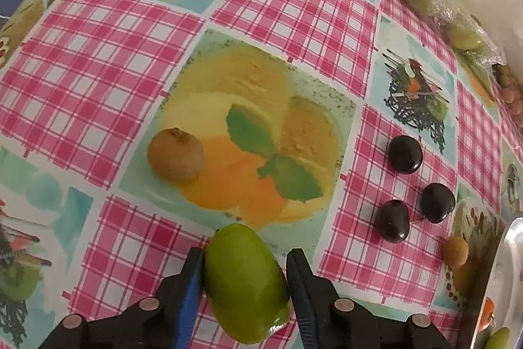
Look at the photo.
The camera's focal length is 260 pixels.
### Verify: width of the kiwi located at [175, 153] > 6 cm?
no

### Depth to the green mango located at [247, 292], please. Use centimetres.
9.7 cm

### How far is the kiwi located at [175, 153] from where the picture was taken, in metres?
0.113 m

